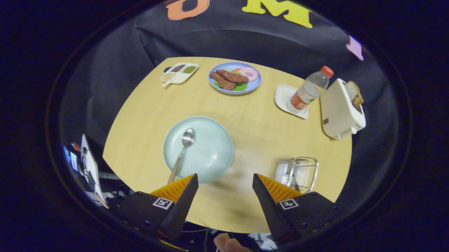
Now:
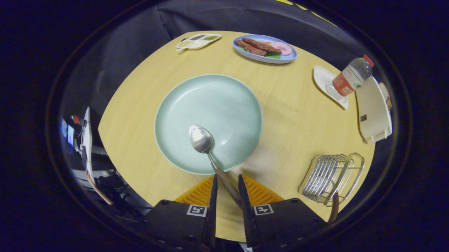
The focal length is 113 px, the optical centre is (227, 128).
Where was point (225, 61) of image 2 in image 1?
[204, 97]
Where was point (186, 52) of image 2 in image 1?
[171, 87]
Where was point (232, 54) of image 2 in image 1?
[209, 88]
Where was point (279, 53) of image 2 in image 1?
[246, 81]
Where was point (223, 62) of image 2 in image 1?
[203, 98]
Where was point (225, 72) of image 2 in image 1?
[205, 107]
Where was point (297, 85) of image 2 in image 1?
[261, 109]
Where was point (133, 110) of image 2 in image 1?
[139, 141]
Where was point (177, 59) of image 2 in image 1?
[165, 94]
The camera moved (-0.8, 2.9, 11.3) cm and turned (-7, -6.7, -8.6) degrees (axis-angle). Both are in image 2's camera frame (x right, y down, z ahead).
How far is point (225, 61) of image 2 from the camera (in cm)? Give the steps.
Same point in image 1: (204, 97)
Lens distortion: too large to triangulate
Depth by eye ≈ 26.3 cm
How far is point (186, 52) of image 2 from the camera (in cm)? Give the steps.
Same point in image 1: (171, 87)
Lens distortion: too large to triangulate
Depth by eye ≈ 30.2 cm
